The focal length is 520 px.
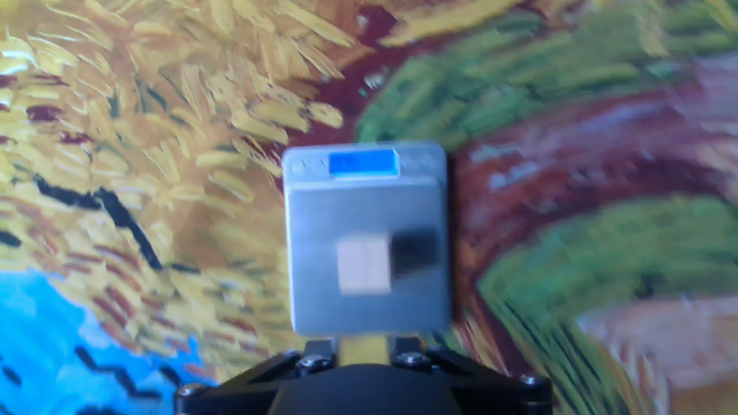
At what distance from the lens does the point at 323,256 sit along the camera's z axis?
0.338 meters

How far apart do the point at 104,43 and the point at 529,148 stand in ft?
0.955

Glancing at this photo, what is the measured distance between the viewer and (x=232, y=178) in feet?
1.156

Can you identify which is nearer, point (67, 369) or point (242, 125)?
point (242, 125)

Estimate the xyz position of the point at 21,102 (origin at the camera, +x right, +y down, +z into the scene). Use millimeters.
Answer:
(-245, -70, 364)

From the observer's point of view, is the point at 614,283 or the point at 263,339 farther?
the point at 263,339

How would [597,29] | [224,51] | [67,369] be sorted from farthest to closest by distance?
[67,369] → [224,51] → [597,29]

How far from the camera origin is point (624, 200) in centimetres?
32.8

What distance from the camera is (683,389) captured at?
1.093 feet

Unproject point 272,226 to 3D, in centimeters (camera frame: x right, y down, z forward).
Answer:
(-6.8, 1.6, 35.3)

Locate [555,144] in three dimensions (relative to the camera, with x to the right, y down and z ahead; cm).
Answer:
(11.5, -3.6, 32.9)

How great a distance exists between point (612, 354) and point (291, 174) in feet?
0.778

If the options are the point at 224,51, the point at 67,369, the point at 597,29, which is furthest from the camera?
the point at 67,369

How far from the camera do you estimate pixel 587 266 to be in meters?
0.333

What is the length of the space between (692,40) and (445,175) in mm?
168

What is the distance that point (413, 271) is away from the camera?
33.2cm

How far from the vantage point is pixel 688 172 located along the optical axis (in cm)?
32.2

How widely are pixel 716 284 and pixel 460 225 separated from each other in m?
0.162

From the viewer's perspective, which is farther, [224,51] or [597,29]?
[224,51]

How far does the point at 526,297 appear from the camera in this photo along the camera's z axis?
13.35 inches

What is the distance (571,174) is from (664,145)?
0.189ft

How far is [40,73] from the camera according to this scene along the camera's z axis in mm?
360

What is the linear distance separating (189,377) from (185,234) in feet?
0.333
